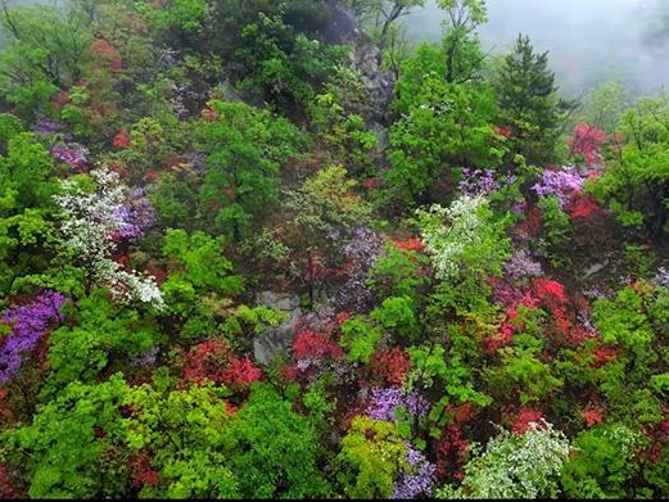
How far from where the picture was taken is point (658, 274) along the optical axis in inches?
781

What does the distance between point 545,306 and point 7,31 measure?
2846 centimetres

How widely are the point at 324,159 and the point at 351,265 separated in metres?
6.45

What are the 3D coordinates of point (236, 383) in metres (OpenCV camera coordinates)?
(-3.09, 4.24, 15.76)

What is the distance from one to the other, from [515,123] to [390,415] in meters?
15.0

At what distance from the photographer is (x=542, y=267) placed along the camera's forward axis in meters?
21.1

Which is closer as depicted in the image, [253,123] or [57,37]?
[253,123]

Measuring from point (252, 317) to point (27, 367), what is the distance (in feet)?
22.5

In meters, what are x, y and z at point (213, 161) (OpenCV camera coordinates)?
(-4.40, -3.31, 18.21)

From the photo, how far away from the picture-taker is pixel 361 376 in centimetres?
1673

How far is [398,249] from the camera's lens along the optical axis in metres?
17.6

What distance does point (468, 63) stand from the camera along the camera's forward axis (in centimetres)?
2453

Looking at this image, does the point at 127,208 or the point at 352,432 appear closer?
the point at 352,432

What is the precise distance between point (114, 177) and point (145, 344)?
24.2ft

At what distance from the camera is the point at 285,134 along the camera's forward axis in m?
21.7

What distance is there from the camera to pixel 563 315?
18.6 meters

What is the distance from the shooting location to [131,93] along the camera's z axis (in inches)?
976

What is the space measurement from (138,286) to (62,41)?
1566cm

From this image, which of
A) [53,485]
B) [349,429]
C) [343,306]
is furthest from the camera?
[343,306]

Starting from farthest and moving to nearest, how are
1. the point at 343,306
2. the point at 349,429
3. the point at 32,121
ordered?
the point at 32,121 → the point at 343,306 → the point at 349,429

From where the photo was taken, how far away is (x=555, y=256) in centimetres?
2115

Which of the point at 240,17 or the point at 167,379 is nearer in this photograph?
the point at 167,379

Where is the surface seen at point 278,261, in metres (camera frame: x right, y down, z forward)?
(-2.23, 0.41, 19.62)
